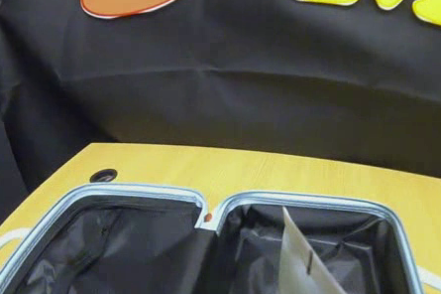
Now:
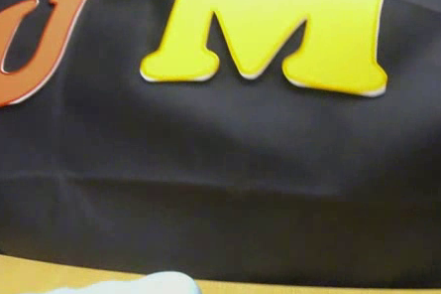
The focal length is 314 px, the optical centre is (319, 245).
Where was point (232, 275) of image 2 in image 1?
[350, 159]
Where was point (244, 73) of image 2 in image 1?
[381, 5]
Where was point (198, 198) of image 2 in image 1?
[335, 94]
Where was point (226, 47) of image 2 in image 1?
out of view
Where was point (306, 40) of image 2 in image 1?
out of view
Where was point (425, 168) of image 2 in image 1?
out of view
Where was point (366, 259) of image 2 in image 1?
out of view
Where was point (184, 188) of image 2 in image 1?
[324, 85]
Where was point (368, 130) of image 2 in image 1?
out of view
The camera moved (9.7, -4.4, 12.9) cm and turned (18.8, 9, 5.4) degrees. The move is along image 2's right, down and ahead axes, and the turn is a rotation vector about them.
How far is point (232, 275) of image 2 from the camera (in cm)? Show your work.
Same point in image 1: (350, 159)
Lens distortion: too large to triangulate
Depth by eye ≈ 49.1 cm
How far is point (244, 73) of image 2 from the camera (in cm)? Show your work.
Same point in image 1: (381, 5)
Lens distortion: too large to triangulate
Depth by eye ≈ 34.7 cm
